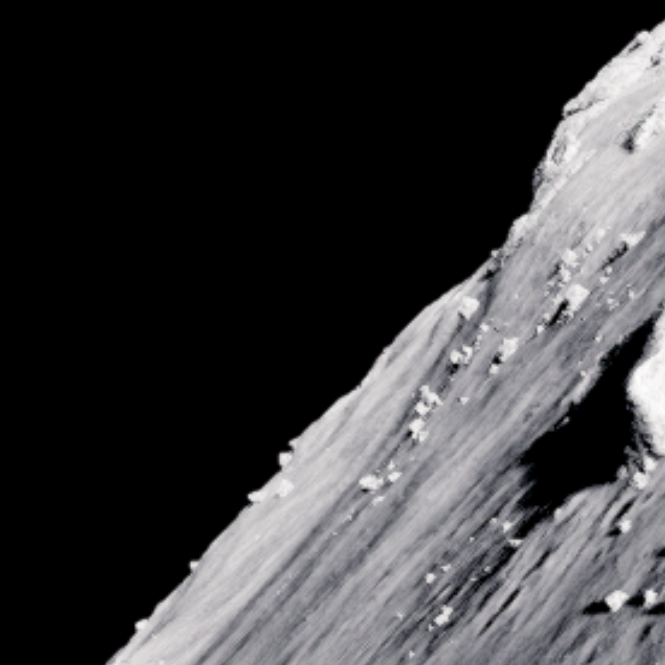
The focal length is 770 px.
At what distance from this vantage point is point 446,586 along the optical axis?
72.1 feet

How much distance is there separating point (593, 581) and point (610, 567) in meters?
0.42

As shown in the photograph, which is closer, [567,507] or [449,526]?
[567,507]

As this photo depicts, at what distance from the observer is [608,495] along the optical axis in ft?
54.9

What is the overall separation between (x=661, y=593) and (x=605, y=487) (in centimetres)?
664

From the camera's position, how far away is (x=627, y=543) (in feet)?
44.3

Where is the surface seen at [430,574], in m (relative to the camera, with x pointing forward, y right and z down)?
(24.28, 3.26, 8.01)

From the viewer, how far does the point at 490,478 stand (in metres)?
31.3

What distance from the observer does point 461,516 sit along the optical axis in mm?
29150

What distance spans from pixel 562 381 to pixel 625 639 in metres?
25.8

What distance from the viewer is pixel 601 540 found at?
14709 mm

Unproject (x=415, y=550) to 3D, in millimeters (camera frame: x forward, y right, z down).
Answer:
(30878, 3535, 9136)

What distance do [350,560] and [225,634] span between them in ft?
125

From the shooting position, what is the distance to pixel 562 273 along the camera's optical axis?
227ft

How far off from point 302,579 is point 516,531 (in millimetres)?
38302

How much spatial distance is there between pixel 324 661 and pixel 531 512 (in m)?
11.0

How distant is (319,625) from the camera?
34577 millimetres

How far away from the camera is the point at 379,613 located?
2649 centimetres

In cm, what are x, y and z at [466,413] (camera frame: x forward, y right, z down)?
(5792, 1048, 641)
